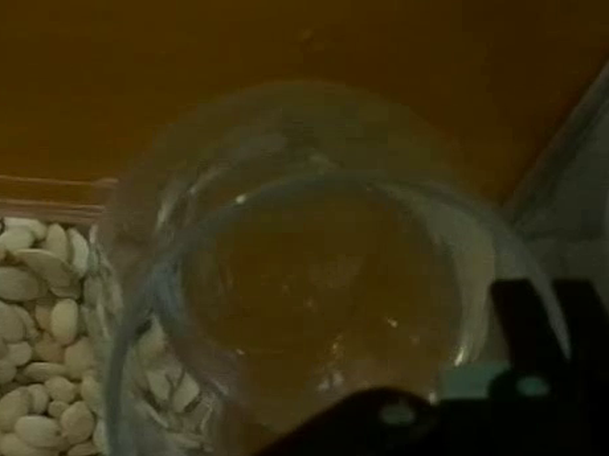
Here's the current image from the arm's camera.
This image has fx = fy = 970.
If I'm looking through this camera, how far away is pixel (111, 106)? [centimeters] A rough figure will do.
38 centimeters.
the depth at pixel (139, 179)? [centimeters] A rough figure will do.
39 centimeters.
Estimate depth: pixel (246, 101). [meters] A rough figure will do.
0.38 meters.
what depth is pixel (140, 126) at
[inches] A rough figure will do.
15 inches.
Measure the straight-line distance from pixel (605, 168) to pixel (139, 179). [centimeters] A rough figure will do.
18 centimeters.
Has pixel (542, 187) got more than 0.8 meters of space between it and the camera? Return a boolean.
False
